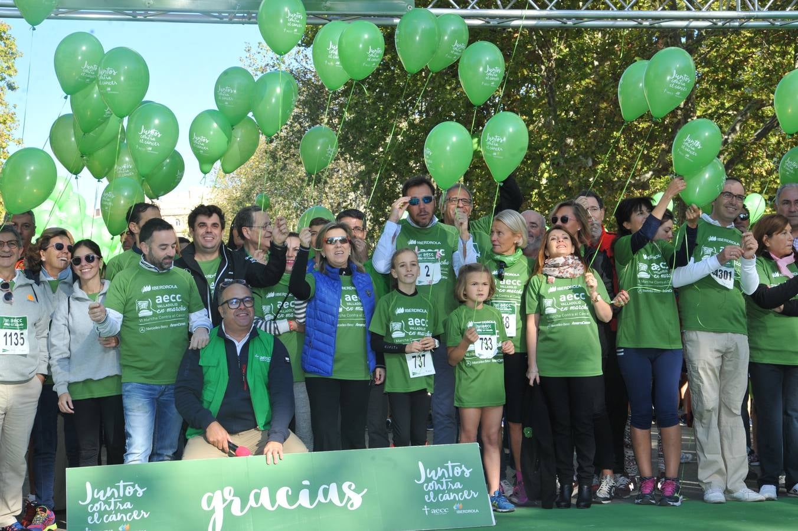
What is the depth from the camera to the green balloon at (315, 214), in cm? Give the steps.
Edge pixels: (297, 224), (333, 214)
Actual span across the line of sight ≈ 31.6 cm
Apparent span = √((333 − 297)² + (224 − 214)²) = 37 px
Focal length ≈ 870 px
Distance = focal length × actual span ÷ apparent span = 870 × 31.6 ÷ 37 = 743.0 cm
